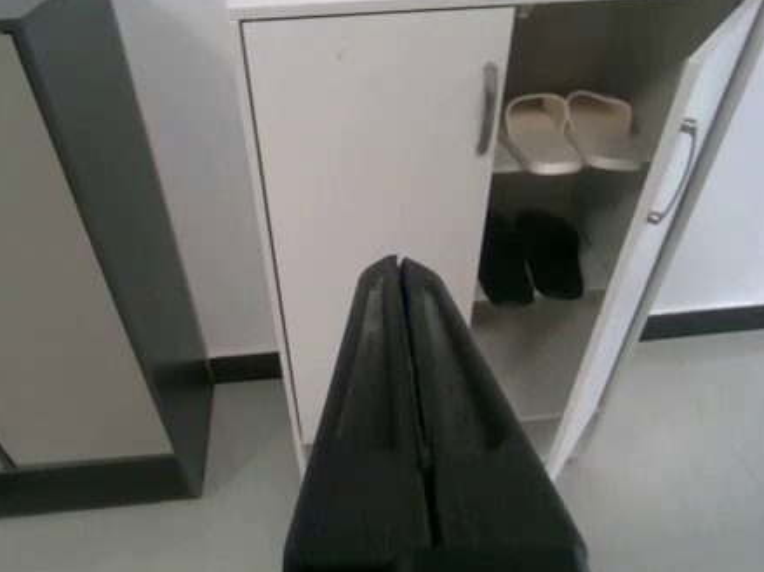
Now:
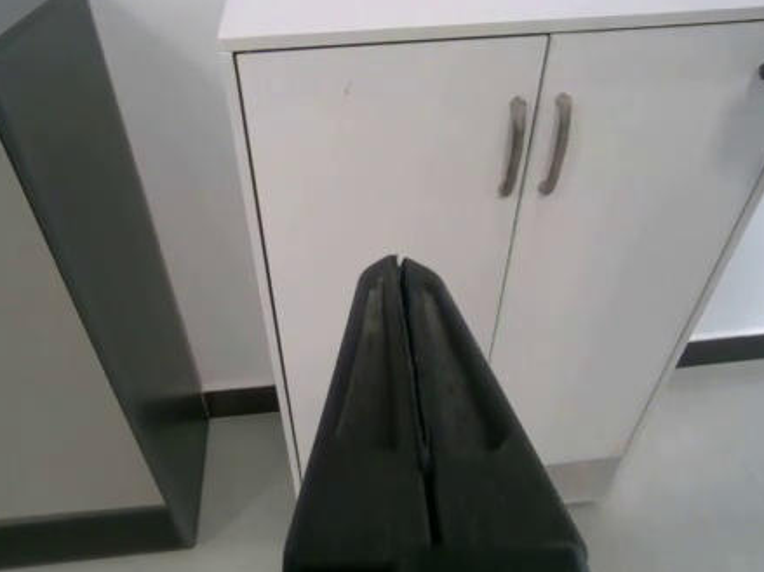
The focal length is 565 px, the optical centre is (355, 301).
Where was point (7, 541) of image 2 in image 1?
[27, 490]
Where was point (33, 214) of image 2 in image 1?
[63, 168]
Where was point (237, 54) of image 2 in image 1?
[243, 22]
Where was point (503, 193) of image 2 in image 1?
[480, 152]
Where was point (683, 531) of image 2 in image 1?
[658, 484]
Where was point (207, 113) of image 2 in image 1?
[215, 89]
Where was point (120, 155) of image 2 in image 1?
[135, 127]
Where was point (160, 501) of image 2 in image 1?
[171, 451]
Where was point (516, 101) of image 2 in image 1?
[487, 67]
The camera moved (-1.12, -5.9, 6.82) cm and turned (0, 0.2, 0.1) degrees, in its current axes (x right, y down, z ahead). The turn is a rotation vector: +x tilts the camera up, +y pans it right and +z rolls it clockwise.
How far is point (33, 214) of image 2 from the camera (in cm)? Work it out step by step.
In image 1: (63, 168)
Lens distortion: small
Corrected for the turn = (63, 168) rotated by (0, -0.2, -0.1) degrees = (60, 168)
Disparity in y = 168 - 214 = -46 px
Pixels from centre = 168 - 301 = -133 px
Depth = (focal length * move down - pixels from centre * move ahead) / disparity = (565 * (-5.9) - (-133) * 6.82) / (-46) = (-3333.5 - (-907.06)) / (-46) = -2426.44 / (-46) = 52.7 cm
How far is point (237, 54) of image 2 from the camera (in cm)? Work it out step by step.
In image 1: (243, 22)
Lens distortion: small
Corrected for the turn = (243, 22) rotated by (0, -0.2, -0.1) degrees = (240, 22)
Disparity in y = 22 - 54 = -32 px
Pixels from centre = 22 - 301 = -279 px
Depth = (focal length * move down - pixels from centre * move ahead) / disparity = (565 * (-5.9) - (-279) * 6.82) / (-32) = (-3333.5 - (-1902.78)) / (-32) = -1430.72 / (-32) = 44.7 cm
